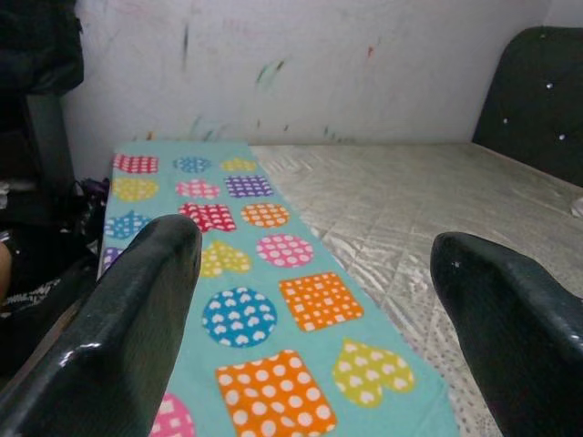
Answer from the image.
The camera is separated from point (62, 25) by 85 cm.
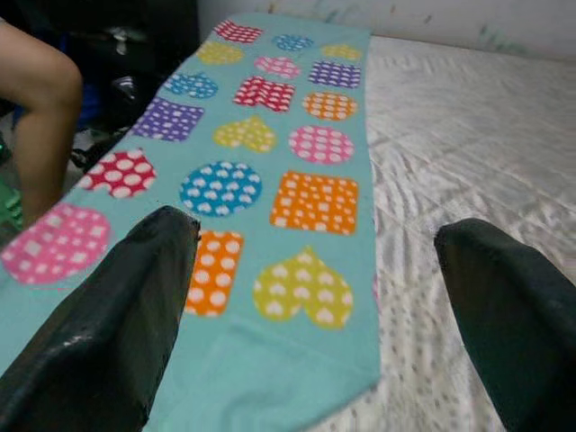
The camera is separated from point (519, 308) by 7 cm.
